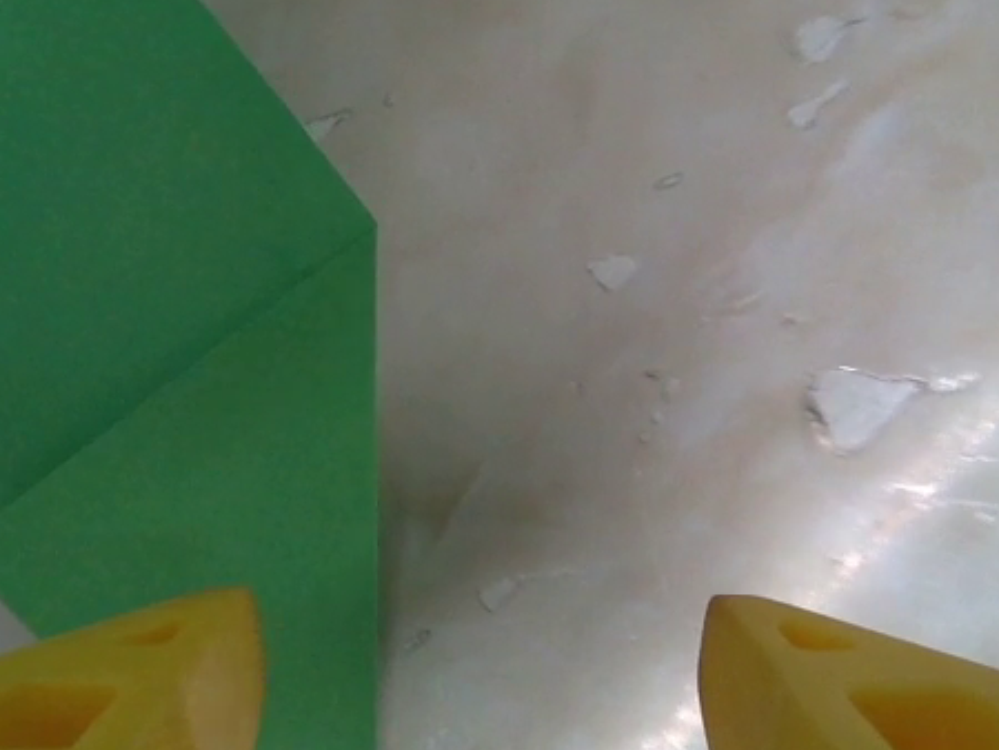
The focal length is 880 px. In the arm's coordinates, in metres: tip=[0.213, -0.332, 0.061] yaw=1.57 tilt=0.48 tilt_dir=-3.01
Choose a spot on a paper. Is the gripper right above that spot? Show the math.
Paper: pixel (45, 223)
Going straight down, the gripper lands at: (501, 538)
Gap right in the picture ≈ -0.052 m
Gap up in the picture ≈ 0.045 m
Picture right, in the arm's axes = (cos(yaw), sin(yaw)) = (cos(1.57), sin(1.57)) = (0.001, 1.000)
Picture up, in the arm's axes = (-sin(yaw), cos(yaw)) = (-1.000, 0.001)
Move = gap right · picture right + gap up · picture up = -0.052 · (0.001, 1.000) + 0.045 · (-1.000, 0.001) = (-0.045, -0.052) m
Goal = tip + move = (0.213, -0.332) + (-0.045, -0.052) = (0.168, -0.384) m
Length of the move = √((-0.045)² + (-0.052)²) = 0.069 m
Lined up (within 0.02 m)? 0.069 ≥ 0.02, so no
